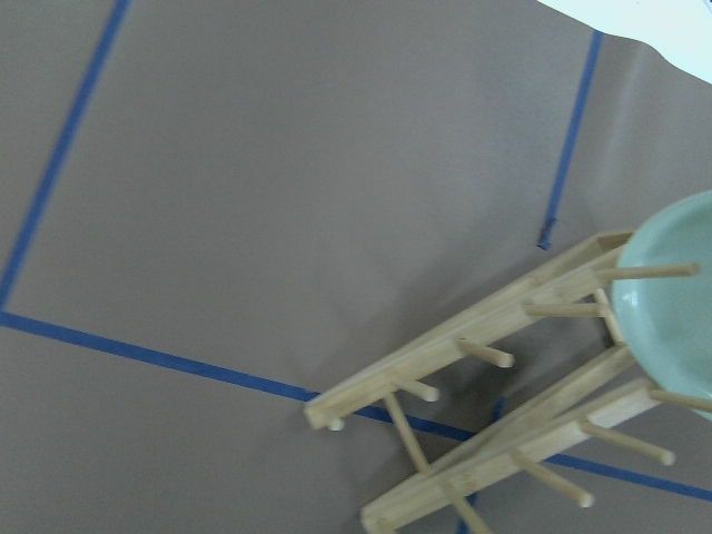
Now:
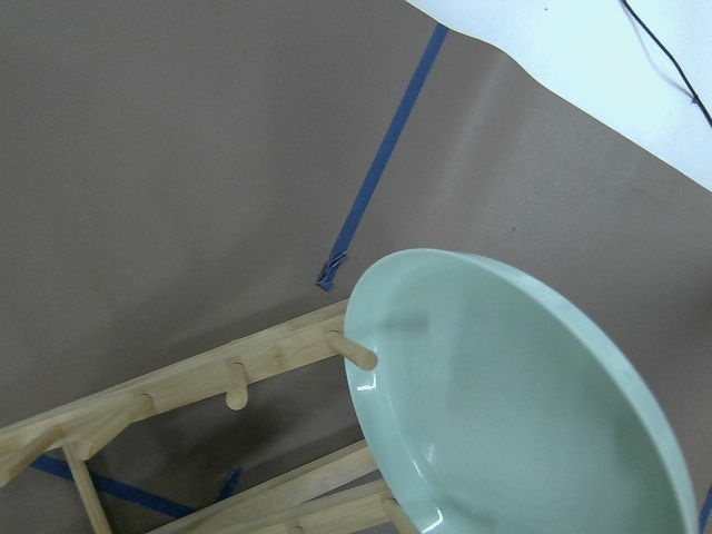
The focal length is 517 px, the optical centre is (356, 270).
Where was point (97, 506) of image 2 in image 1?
[411, 437]
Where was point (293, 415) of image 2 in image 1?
[535, 351]
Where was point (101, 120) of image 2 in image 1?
[370, 138]
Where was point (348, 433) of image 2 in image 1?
[578, 357]
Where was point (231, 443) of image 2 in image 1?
[495, 378]
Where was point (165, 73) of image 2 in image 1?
[409, 95]
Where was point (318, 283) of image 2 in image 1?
[539, 244]
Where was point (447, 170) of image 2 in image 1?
[618, 144]
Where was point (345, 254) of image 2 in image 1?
[555, 219]
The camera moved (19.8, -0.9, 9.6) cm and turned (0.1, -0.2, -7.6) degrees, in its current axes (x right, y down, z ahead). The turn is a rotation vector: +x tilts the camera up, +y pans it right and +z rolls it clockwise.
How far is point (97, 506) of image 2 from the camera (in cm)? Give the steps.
Match in image 1: (411, 437)
Lens distortion: small
Corrected for the turn = (411, 437) rotated by (-0.1, 0.2, 7.6) degrees = (390, 444)
Shift in x = 390 - 97 = 293 px
Pixels from centre = 390 - 356 = 34 px
Depth = (focal length × move right - pixels from centre × move ahead) / shift = (517 × 19.8 - 34 × 9.6) / 293 = (10236.6 - 326.4) / 293 = 9910.2 / 293 = 33.8 cm
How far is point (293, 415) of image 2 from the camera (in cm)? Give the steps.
Match in image 1: (535, 351)
Lens distortion: small
Corrected for the turn = (535, 351) rotated by (-0.1, 0.2, 7.6) degrees = (525, 375)
Shift in x = 525 - 293 = 232 px
Pixels from centre = 525 - 356 = 169 px
Depth = (focal length × move right - pixels from centre × move ahead) / shift = (517 × 19.8 - 169 × 9.6) / 232 = (10236.6 - 1622.4) / 232 = 8614.2 / 232 = 37.1 cm
